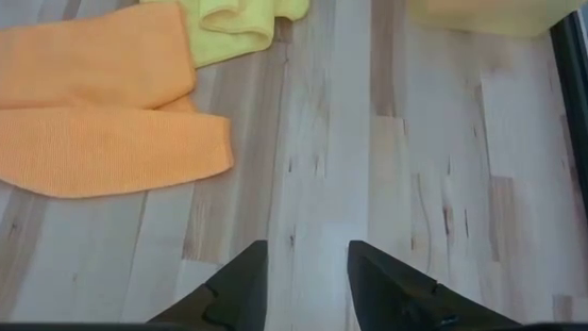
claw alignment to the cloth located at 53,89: left by 10.0in, up by 1.2in
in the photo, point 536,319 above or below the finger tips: below
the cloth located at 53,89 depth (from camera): 14.7in
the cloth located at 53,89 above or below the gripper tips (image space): above
